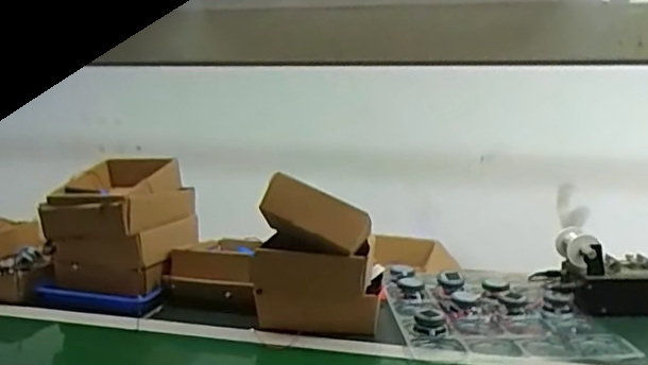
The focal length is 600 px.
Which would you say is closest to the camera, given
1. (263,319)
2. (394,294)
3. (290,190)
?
(290,190)

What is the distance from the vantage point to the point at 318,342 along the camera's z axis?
0.990 metres

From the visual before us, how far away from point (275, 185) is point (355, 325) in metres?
0.282

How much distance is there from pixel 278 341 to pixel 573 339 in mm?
486

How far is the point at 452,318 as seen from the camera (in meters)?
1.056

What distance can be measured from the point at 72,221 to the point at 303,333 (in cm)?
49.0

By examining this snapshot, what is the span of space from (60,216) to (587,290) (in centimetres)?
99.7

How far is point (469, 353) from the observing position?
951 millimetres

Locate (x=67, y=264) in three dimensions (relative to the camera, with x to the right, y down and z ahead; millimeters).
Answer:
(-485, 156, 1142)

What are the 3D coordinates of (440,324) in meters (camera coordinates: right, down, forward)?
(0.195, 0.238, 1.015)

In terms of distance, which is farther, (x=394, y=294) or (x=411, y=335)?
(x=394, y=294)

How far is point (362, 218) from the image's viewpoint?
94.4 cm

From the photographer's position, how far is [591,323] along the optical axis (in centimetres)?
107.4

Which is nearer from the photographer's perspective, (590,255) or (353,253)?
(353,253)

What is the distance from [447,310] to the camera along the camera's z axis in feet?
3.623

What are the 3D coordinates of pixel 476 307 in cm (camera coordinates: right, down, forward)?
(27.5, 22.5, 109.1)

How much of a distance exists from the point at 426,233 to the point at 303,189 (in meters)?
1.789

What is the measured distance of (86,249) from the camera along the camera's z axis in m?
1.135

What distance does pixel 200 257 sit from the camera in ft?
3.683

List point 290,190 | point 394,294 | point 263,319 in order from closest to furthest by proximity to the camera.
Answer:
point 290,190
point 263,319
point 394,294

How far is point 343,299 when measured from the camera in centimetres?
100.8

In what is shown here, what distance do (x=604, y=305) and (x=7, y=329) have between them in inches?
43.62
